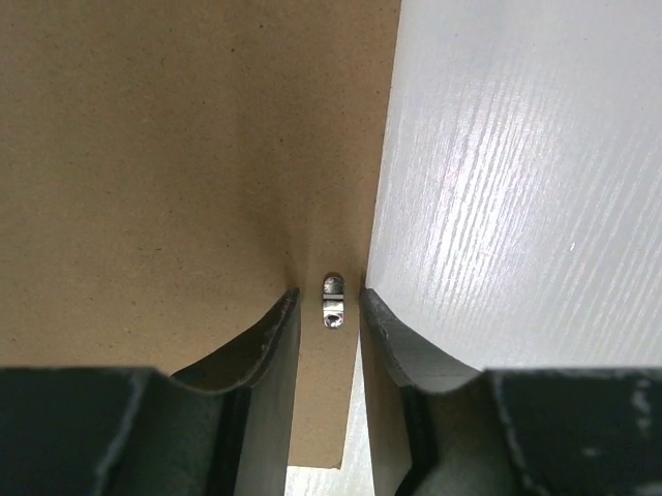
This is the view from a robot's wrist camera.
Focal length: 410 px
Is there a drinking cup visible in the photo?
No, there is not.

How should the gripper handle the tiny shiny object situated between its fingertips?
It should close its fingertips slowly and precisely on the sides of the object, as it is small and could easily slip.

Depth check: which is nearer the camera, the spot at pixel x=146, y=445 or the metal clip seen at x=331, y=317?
The spot at pixel x=146, y=445, I think.

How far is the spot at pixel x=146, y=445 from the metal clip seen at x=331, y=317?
Roughly 125 mm.

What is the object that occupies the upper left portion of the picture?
It is a flat brown board with a plain, finely speckled surface.

